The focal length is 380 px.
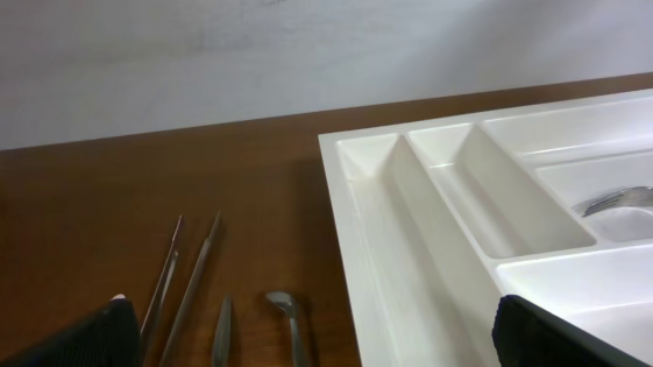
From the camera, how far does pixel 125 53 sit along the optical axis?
0.54 metres

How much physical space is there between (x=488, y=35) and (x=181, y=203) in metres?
0.50

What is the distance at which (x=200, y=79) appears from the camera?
571 mm

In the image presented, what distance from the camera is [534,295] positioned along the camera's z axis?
25.9 cm

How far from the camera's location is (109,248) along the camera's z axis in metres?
0.37

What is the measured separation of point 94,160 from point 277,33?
1.063ft

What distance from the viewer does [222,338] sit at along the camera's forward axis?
0.902 feet

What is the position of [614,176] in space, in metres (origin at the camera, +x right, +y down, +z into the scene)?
(0.282, -0.007, 0.372)

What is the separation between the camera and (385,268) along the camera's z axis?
1.053 feet

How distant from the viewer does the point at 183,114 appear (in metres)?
0.59

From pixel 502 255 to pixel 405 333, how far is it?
11.6 centimetres

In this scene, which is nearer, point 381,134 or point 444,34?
point 381,134

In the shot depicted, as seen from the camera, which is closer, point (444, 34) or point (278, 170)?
point (278, 170)

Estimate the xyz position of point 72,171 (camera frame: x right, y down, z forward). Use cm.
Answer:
(-35.6, -1.6, 51.9)

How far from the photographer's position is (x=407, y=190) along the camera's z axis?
394mm

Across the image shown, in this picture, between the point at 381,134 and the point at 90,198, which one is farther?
the point at 90,198

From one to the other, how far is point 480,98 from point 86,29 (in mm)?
589

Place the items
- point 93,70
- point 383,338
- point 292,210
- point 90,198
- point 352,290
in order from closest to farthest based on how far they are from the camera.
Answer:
point 383,338, point 352,290, point 292,210, point 90,198, point 93,70

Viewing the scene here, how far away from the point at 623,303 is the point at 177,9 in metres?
0.59

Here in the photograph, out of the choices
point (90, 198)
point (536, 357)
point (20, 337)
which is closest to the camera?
point (536, 357)

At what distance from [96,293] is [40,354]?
1.015 ft

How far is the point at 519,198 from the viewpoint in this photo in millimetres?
340

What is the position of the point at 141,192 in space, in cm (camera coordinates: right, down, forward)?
(-22.6, 1.1, 45.6)
